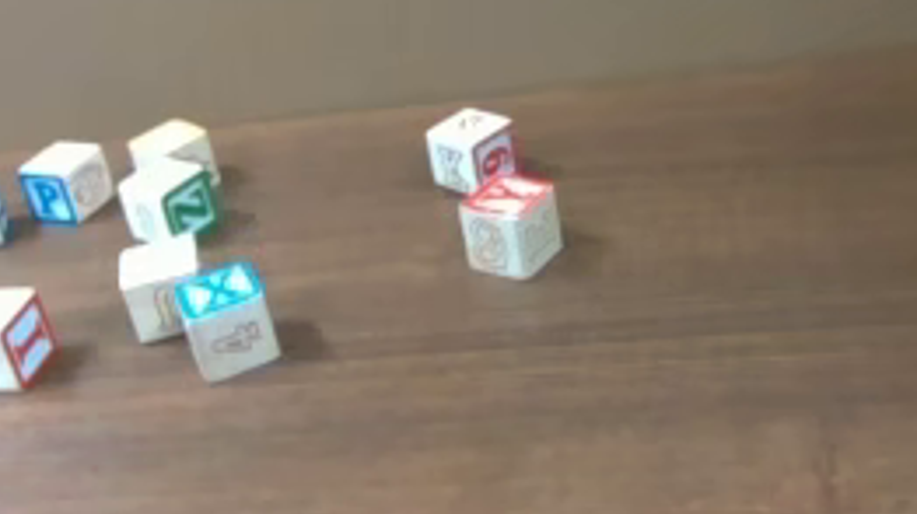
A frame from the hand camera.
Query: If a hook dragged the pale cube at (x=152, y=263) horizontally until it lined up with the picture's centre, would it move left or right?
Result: right
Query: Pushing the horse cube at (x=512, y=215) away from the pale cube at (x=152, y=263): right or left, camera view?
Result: right
